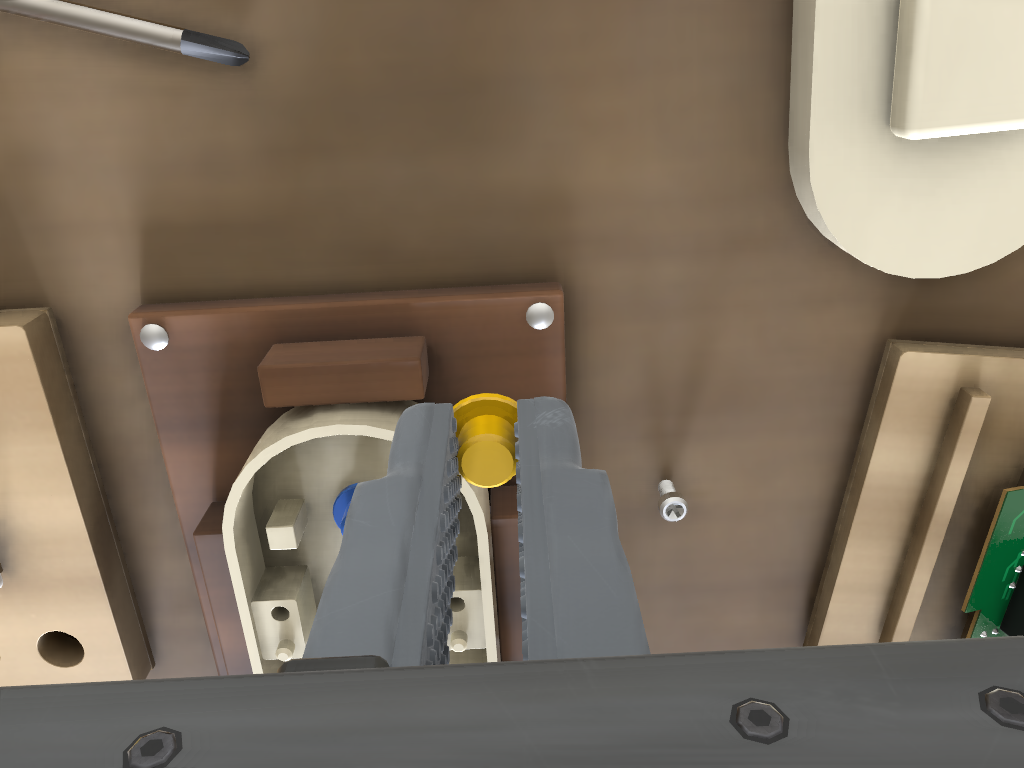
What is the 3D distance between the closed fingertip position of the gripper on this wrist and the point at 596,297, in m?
0.091

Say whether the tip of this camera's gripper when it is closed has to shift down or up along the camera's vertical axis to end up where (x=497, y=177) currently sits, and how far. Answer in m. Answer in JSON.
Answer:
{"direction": "up", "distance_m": 0.069}

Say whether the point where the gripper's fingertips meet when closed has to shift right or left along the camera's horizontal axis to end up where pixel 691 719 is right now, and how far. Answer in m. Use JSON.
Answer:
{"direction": "right", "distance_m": 0.020}

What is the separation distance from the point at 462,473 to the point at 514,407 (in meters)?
0.017

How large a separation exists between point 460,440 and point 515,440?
1.1cm

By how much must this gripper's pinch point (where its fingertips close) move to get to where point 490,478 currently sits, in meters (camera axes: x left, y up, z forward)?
(-0.001, -0.006, -0.006)

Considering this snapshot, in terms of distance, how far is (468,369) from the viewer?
0.238 meters

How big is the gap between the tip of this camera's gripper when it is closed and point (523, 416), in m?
0.015

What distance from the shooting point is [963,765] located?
0.062 m

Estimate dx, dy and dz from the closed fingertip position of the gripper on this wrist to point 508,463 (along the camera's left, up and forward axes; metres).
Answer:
(-0.004, -0.003, -0.007)

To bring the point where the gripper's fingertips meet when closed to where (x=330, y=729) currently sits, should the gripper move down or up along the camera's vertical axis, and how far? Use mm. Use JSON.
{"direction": "down", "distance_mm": 17}

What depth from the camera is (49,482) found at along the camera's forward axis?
0.801 feet

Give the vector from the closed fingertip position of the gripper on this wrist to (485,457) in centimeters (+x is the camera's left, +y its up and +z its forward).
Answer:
(0.0, -0.2, -0.7)

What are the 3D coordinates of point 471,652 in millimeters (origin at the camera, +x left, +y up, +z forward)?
(13, -89, 269)

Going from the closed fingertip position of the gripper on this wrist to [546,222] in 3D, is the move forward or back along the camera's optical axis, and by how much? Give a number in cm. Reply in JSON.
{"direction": "forward", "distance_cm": 6.8}

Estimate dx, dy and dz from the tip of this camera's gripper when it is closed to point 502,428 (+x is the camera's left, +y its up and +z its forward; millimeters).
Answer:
(-3, 3, -5)

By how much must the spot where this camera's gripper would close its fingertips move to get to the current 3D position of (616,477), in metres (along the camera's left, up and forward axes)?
(-0.039, -0.018, 0.102)

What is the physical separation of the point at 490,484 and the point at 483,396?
0.057 ft

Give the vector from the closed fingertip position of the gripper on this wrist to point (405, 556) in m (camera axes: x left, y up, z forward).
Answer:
(0.010, -0.012, -0.051)

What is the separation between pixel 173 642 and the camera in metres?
0.289
